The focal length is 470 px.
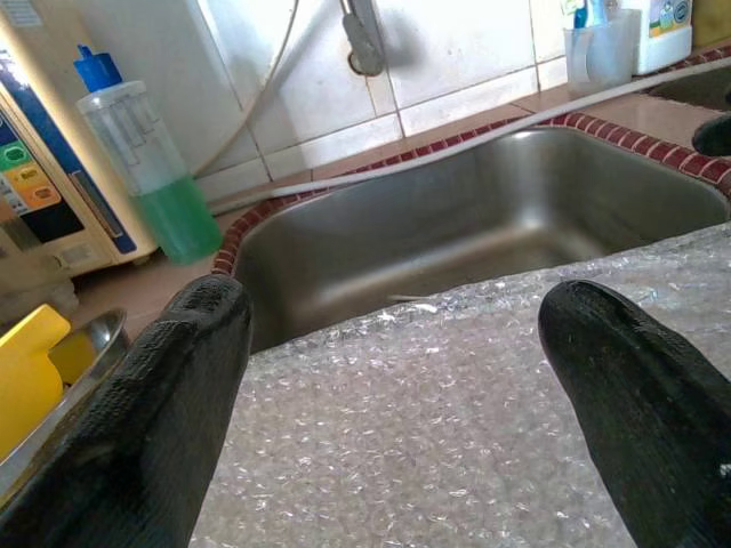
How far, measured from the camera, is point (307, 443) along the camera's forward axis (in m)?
0.20

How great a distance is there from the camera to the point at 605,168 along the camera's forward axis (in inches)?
17.54

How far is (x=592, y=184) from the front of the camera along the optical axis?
474 millimetres

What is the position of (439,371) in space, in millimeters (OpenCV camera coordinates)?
(32, 46, 214)

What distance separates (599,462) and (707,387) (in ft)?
0.09

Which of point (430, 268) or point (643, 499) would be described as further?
point (430, 268)

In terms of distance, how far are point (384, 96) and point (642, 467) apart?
0.57 meters

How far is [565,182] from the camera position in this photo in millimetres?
515

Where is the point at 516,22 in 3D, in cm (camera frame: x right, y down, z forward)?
(18.0, -30.7, 56.2)

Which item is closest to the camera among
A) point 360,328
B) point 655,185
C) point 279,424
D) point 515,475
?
point 515,475

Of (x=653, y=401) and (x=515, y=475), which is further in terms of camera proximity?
(x=515, y=475)

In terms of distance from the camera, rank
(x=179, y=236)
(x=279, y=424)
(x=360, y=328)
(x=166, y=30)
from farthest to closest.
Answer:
(x=166, y=30) → (x=179, y=236) → (x=360, y=328) → (x=279, y=424)

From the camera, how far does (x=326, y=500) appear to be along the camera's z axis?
17.9 cm

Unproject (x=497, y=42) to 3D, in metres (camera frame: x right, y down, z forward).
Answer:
(0.158, -0.286, 0.570)

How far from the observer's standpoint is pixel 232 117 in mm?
568

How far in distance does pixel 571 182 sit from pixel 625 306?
0.47m

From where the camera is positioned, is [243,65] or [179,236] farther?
[243,65]

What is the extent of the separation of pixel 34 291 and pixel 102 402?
463 millimetres

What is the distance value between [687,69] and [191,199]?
541 millimetres

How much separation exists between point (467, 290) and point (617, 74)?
15.88 inches

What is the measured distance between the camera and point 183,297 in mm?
87

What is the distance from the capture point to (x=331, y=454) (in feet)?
0.64

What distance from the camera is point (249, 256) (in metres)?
0.50
